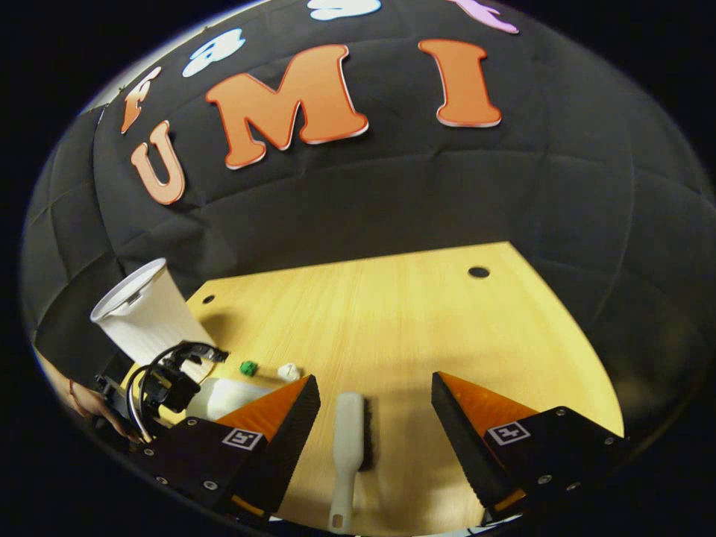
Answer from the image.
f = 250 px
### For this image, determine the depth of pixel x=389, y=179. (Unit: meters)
0.499 m

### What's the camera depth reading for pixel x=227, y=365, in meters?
0.390 m

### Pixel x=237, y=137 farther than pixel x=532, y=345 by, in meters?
0.130 m

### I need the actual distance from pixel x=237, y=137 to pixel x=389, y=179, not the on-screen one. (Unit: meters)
0.380 m

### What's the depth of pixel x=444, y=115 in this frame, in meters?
0.389 m

